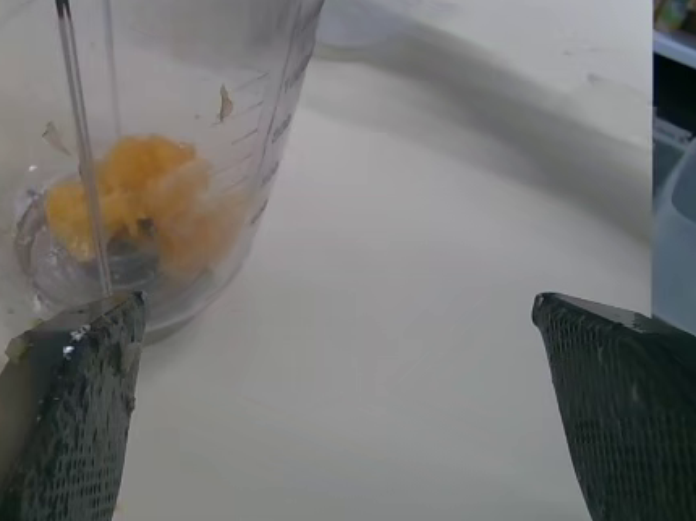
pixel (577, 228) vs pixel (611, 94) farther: Pixel (611, 94)
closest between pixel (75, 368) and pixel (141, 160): Pixel (75, 368)
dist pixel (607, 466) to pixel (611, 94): 39.6 centimeters
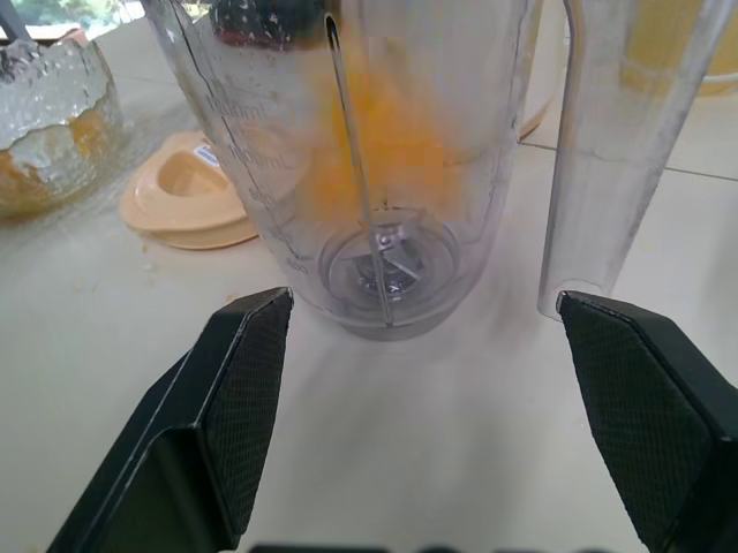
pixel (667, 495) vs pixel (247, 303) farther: Pixel (247, 303)
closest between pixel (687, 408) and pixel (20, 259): Pixel (687, 408)
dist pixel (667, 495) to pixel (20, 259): 38.2 centimeters
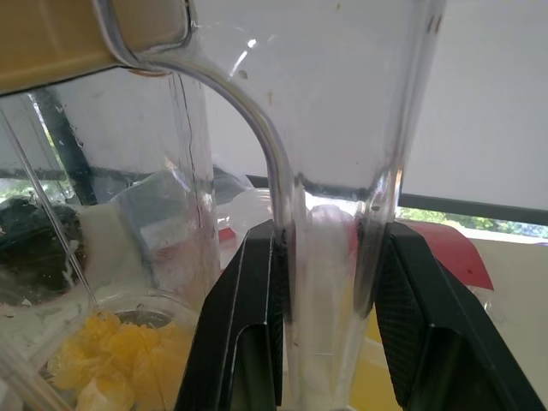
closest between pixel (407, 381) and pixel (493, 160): Pixel (407, 381)
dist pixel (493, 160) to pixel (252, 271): 68.2 centimeters
